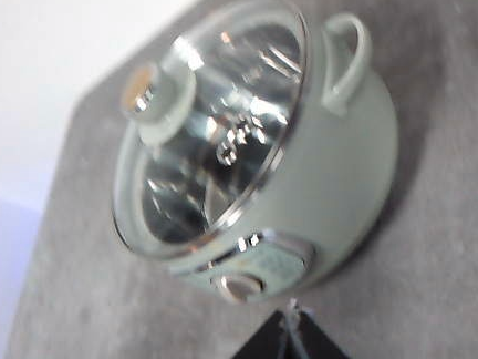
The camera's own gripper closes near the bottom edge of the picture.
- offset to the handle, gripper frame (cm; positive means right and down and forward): [2.9, -3.3, 24.0]
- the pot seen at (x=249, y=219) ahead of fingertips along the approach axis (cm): 21.6
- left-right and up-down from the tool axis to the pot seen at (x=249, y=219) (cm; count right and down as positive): [-3.1, 4.9]
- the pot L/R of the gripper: left
